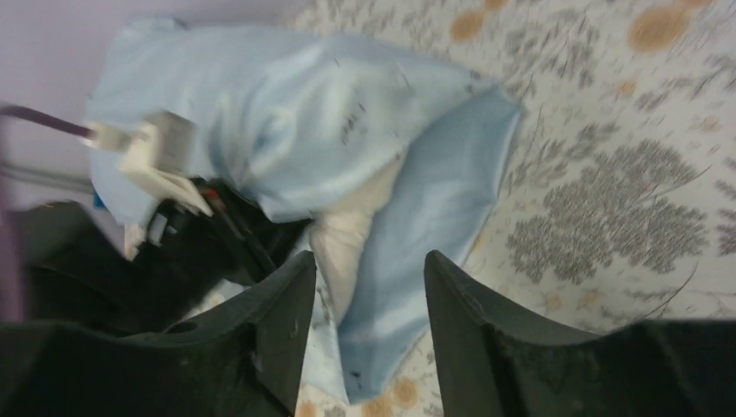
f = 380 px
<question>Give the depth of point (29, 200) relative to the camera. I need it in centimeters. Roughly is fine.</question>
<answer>~80 cm</answer>
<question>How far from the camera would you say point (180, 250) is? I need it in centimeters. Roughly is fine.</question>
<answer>~27 cm</answer>
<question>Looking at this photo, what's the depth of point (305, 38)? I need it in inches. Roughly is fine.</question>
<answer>~13 in</answer>
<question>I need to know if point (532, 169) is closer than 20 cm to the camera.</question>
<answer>no</answer>
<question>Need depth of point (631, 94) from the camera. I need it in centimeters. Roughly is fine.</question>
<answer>~31 cm</answer>
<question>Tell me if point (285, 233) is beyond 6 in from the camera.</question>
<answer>yes</answer>
